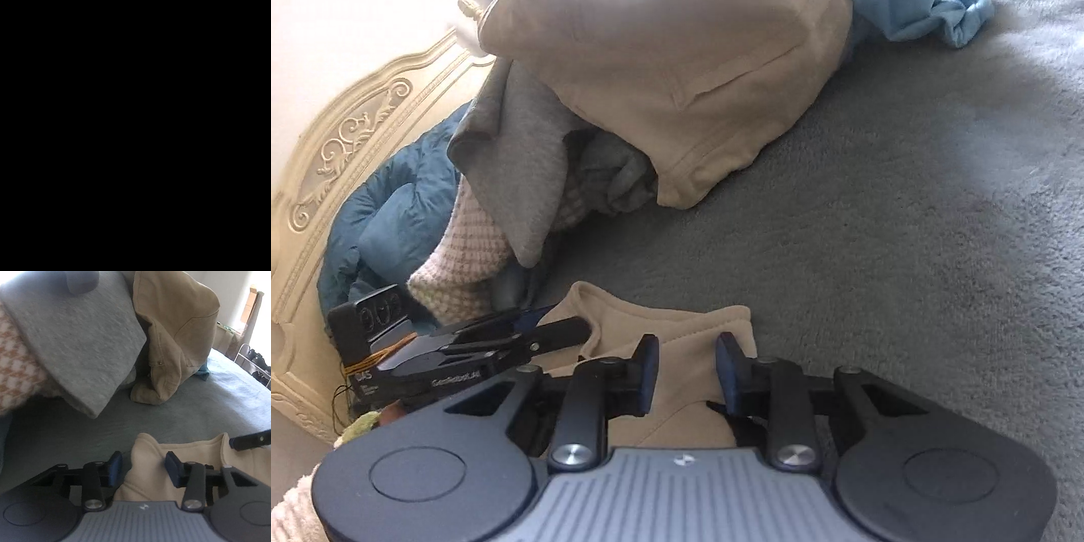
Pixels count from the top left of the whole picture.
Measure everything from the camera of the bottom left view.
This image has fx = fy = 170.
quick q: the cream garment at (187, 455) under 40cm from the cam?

yes

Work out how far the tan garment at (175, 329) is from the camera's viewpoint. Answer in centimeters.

19.7

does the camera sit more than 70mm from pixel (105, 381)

yes

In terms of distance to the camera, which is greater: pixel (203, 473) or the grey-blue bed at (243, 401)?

grey-blue bed at (243, 401)

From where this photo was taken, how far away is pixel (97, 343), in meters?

0.133

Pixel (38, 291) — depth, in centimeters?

9.2

